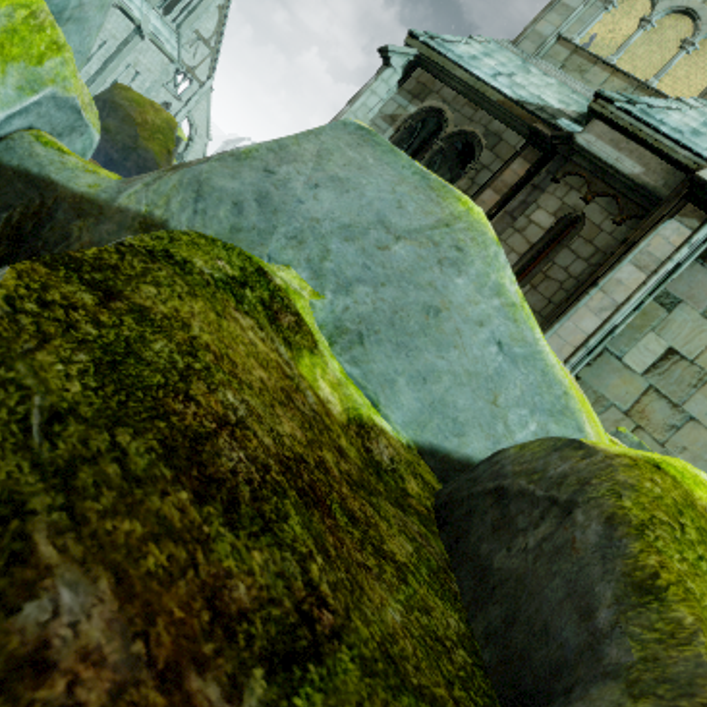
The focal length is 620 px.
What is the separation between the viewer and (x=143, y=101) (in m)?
24.7

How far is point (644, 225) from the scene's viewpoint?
397 inches

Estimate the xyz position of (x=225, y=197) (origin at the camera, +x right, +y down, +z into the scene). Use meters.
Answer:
(-0.54, -0.66, 2.47)

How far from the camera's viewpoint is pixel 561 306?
10.3m

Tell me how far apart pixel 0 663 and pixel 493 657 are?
0.93m

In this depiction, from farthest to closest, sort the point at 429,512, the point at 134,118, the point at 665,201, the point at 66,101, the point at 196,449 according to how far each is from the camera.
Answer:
the point at 134,118
the point at 665,201
the point at 66,101
the point at 429,512
the point at 196,449

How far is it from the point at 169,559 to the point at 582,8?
16706 mm

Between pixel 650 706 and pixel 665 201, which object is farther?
pixel 665 201

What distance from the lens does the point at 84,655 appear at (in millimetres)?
567

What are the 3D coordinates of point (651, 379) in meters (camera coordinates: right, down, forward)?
(4.32, 0.27, 10.10)

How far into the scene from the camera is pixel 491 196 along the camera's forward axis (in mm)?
12989

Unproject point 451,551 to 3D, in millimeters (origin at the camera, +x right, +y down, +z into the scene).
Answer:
(221, 465, 1658)

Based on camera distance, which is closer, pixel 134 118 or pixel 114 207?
pixel 114 207

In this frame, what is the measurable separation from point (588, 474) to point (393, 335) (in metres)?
1.04

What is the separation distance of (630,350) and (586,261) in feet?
4.97

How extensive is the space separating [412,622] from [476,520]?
62 cm

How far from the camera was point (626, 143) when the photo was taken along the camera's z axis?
1036 cm

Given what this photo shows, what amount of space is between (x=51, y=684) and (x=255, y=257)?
6.06ft

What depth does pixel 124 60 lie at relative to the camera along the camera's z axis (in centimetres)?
3385

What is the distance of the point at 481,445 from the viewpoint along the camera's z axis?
2397 millimetres

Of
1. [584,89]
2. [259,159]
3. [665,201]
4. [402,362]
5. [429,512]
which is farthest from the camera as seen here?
[584,89]

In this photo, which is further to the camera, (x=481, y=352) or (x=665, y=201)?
(x=665, y=201)

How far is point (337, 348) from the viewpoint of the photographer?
2.31m
